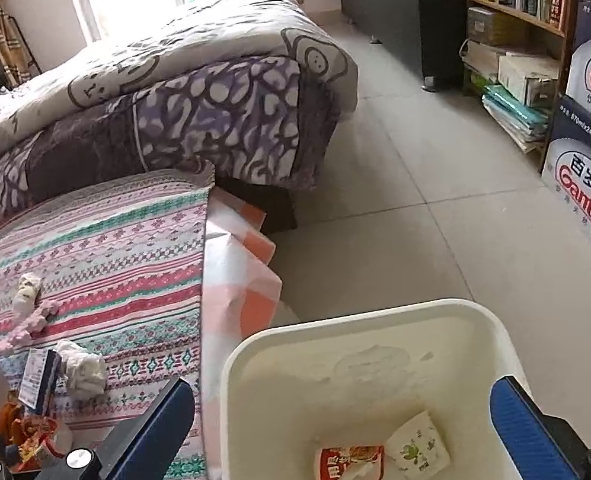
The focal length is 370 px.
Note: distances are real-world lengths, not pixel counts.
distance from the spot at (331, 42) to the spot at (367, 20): 1227 mm
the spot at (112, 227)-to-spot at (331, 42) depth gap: 193 mm
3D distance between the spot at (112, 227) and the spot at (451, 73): 1130 mm
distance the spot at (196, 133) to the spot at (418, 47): 878 mm
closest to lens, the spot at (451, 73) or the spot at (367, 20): The spot at (451, 73)
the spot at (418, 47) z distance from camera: 1048 mm
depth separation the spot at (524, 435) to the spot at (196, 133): 482 mm
